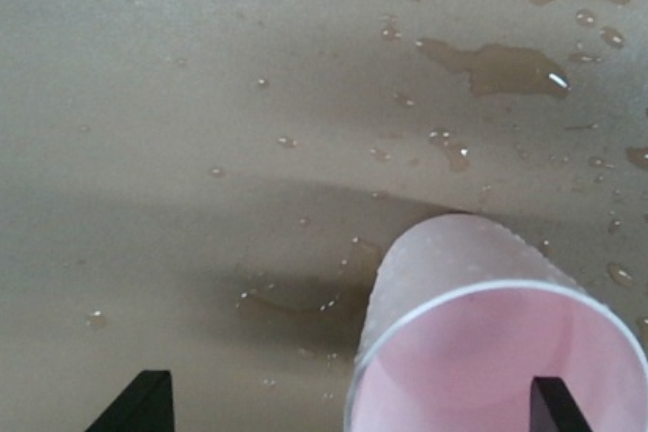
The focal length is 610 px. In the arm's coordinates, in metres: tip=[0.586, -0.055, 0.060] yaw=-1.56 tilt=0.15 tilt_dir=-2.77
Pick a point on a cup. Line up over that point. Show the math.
Cup: pixel (471, 318)
Where the gripper would land: (352, 409)
Gap right in the picture ≈ 0.044 m
Gap up in the picture ≈ -0.006 m (measured parallel to the ground, though from here the point appears above the landing spot)
Picture right, in the arm's axes = (cos(yaw), sin(yaw)) = (cos(-1.56), sin(-1.56)) = (0.011, -1.000)
Picture up, in the arm's axes = (-sin(yaw), cos(yaw)) = (1.000, 0.011)
Move = gap right * picture right + gap up * picture up = 0.044 * (0.011, -1.000) + (-0.006) * (1.000, 0.011) = (-0.006, -0.044) m
New position = tip + move = (0.586, -0.055) + (-0.006, -0.044) = (0.580, -0.099) m
Length of the move = sqrt((-0.006)^2 + (-0.044)^2) = 0.044 m
Lined up to begin with (within 0.02 m)? 0.044 >= 0.02, so no
